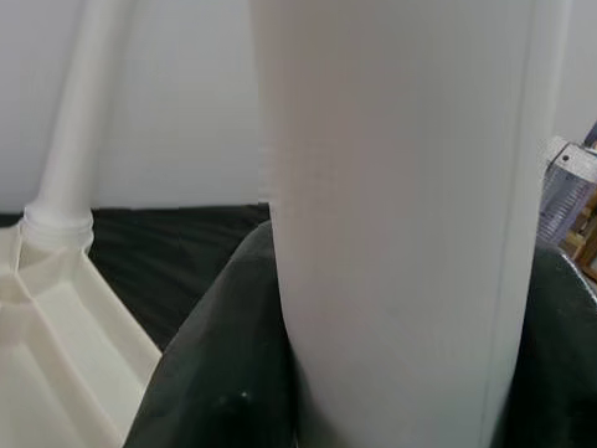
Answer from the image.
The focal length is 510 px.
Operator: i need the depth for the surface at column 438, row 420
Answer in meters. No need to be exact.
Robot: 0.06 meters.
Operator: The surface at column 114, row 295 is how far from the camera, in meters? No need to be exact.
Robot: 0.46 meters.
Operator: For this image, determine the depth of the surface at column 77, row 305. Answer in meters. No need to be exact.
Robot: 0.46 meters.
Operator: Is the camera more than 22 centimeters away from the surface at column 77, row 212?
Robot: Yes.
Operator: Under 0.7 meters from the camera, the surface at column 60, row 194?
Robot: Yes.
